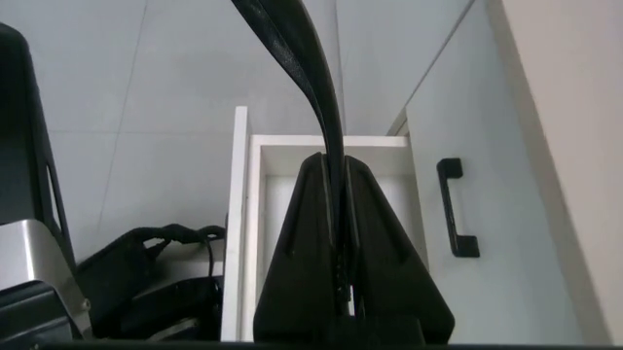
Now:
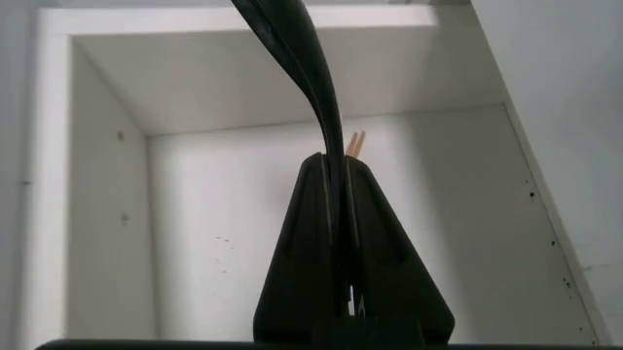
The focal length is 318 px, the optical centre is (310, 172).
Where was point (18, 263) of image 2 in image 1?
[245, 230]
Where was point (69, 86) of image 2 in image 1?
[258, 169]
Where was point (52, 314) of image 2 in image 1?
[252, 247]
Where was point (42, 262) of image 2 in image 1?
[249, 230]
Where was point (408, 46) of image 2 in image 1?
[395, 157]
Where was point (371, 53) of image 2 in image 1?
[378, 158]
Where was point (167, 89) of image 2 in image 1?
[285, 165]
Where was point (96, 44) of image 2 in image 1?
[267, 152]
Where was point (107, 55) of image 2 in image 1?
[268, 155]
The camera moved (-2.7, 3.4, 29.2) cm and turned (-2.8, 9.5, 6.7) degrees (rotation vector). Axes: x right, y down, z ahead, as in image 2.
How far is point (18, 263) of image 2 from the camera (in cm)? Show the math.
In image 1: (245, 230)
Lens distortion: small
Corrected for the turn = (245, 230) rotated by (2.8, -9.5, -6.7) degrees = (195, 227)
Disparity in x = 195 - 18 = 177 px
Pixels from centre = 195 - 310 = -115 px
Depth = (focal length * move right - pixels from centre * move ahead) / disparity = (318 * (-2.7) - (-115) * 29.2) / 177 = (-858.6 - (-3358)) / 177 = 2499.4 / 177 = 14.1 cm
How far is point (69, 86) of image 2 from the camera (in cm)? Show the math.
In image 1: (258, 169)
Lens distortion: small
Corrected for the turn = (258, 169) rotated by (2.8, -9.5, -6.7) degrees = (201, 163)
Disparity in x = 201 - 69 = 132 px
Pixels from centre = 201 - 310 = -109 px
Depth = (focal length * move right - pixels from centre * move ahead) / disparity = (318 * (-2.7) - (-109) * 29.2) / 132 = (-858.6 - (-3182.8)) / 132 = 2324.2 / 132 = 17.6 cm
